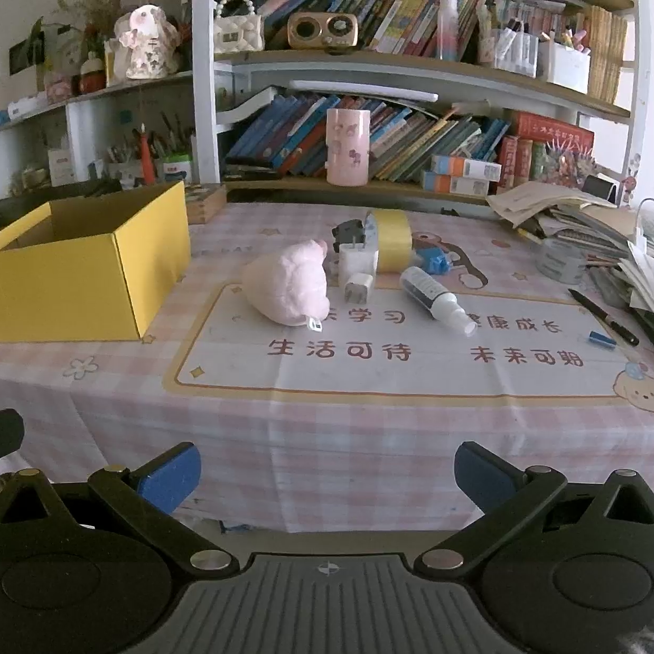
The distance from the camera to the small blue cap at (602, 339) is 381 millimetres.
Judging by eye, the small spray bottle at (435, 298) is 398 millimetres from the camera.
The distance between the lens and the pink plush toy at (288, 288) is 353 millimetres.
Of the pink cup at (348, 147) and the open yellow cardboard box at (71, 274), the one in front from the camera's view is the open yellow cardboard box.
